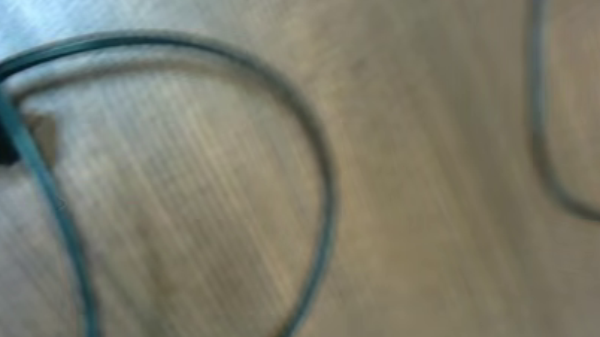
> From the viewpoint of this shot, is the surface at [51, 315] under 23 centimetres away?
yes
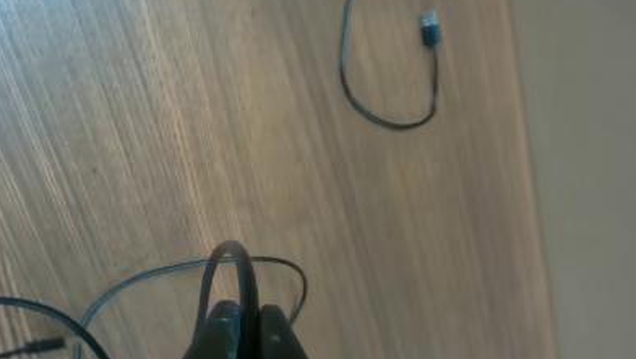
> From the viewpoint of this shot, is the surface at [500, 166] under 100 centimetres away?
yes
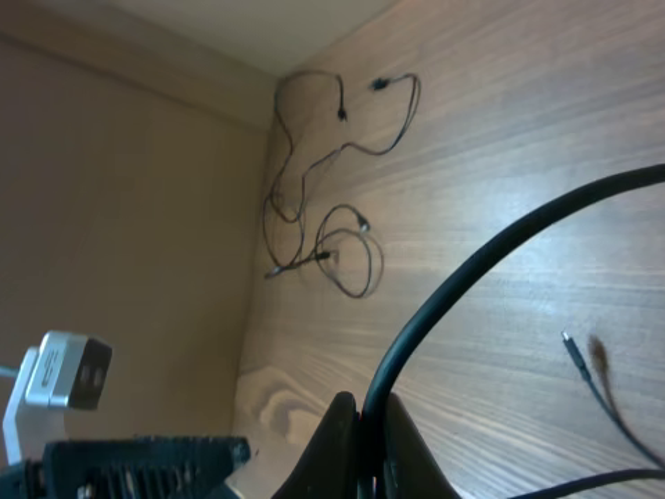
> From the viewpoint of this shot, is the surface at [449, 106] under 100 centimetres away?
yes
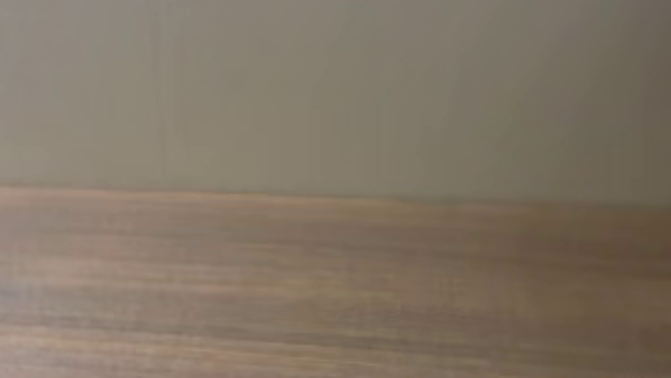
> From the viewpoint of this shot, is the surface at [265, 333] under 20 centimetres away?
no
